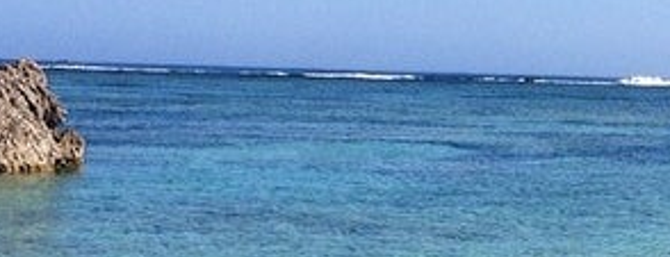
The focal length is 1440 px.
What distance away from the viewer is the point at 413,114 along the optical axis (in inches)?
2530

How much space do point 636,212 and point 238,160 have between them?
11.6 meters

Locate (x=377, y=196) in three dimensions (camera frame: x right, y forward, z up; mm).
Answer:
(680, 23239, -1104)

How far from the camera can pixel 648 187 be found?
26029 mm

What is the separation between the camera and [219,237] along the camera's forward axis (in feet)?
56.4

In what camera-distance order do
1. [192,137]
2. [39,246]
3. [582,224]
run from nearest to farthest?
1. [39,246]
2. [582,224]
3. [192,137]

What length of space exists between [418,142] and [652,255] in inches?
969

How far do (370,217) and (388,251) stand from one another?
364 cm

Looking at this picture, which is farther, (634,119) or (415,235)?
(634,119)

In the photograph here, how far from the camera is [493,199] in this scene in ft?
75.7

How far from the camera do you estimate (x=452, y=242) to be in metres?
17.4

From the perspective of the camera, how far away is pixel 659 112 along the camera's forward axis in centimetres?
7564

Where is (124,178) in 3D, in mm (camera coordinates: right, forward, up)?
(-3730, 25411, -886)

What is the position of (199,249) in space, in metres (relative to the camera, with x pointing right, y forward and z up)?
(-1.53, 16.15, -1.36)

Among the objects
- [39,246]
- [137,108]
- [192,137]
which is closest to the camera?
[39,246]

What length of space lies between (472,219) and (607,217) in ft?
6.89

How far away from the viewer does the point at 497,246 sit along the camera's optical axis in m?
16.9

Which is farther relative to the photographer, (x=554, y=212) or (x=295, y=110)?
(x=295, y=110)

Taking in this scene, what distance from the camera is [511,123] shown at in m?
56.1

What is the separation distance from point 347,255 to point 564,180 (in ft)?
40.0

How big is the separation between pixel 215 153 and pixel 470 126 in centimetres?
2168

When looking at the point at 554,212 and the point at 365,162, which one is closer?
the point at 554,212

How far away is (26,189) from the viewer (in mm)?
22480
